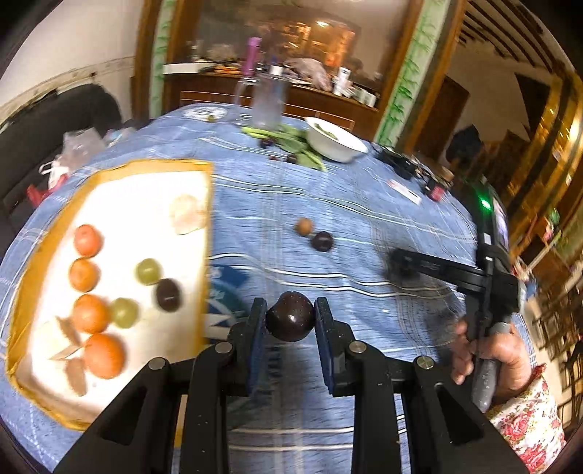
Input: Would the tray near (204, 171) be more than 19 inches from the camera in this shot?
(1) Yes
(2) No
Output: 2
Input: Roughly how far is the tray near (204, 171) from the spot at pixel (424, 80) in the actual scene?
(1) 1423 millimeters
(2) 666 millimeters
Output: 1
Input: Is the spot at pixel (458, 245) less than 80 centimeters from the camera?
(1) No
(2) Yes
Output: 2
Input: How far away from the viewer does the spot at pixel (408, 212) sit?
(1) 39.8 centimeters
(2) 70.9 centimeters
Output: 1
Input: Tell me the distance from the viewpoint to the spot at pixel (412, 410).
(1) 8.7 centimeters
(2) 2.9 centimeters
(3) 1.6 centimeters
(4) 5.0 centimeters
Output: 4
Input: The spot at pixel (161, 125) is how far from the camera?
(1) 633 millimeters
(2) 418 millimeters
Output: 2
